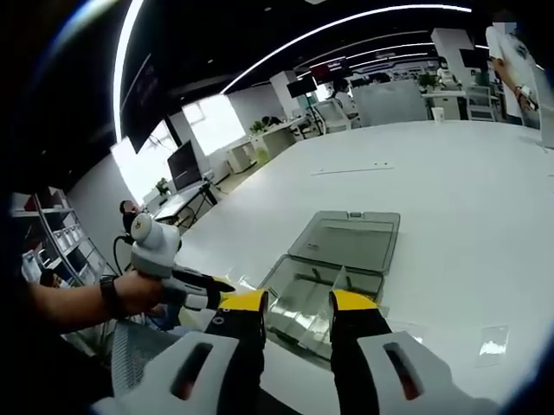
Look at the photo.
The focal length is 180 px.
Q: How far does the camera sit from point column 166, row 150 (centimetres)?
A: Around 333.0 cm.
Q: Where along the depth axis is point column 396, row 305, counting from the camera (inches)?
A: Around 7.2 in.
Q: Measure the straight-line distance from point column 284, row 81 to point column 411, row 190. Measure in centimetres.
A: Around 620.9 cm.
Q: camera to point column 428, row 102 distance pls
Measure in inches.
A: Around 67.6 in.
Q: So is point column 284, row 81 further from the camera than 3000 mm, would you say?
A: Yep.
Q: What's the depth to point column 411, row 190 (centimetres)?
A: Around 35.1 cm.
